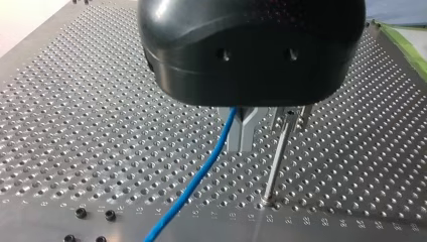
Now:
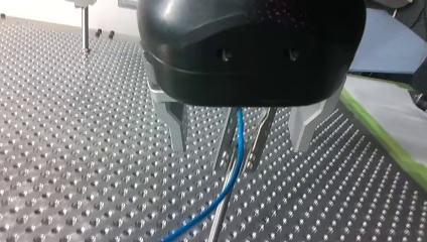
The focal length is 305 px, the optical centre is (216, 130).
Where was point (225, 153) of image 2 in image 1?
[279, 118]
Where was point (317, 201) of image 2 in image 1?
[367, 156]
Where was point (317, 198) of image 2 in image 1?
[368, 153]
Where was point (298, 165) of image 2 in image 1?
[352, 125]
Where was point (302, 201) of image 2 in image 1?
[353, 156]
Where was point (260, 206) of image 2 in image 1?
[313, 159]
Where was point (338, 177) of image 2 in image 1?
[391, 135]
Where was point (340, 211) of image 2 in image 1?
[389, 165]
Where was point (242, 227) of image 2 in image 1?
[297, 175]
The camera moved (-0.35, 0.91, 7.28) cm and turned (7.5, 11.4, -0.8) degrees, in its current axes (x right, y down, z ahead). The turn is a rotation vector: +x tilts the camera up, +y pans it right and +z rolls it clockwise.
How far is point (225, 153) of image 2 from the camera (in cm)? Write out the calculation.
Match in image 1: (279, 118)
Lens distortion: small
Without the rotation = (279, 118) rotated by (-7.5, -11.4, 0.8) degrees = (217, 158)
Parallax in x = 217 - 225 = -8 px, too small to triangulate
Depth ≈ 20.4 cm
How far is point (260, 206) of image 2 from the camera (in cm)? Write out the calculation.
Match in image 1: (313, 159)
Lens distortion: small
Without the rotation = (313, 159) rotated by (-7.5, -11.4, 0.8) degrees = (250, 199)
Parallax in x = 250 - 260 = -10 px
Pixels from centre = 250 - 216 = 34 px
Depth = (focal length · move right - pixels from centre · move ahead) / parallax = (305 · (-0.35) - 34 · 7.28) / (-10) = (-106.75 - 247.52) / (-10) = -354.27 / (-10) = 35.4 cm
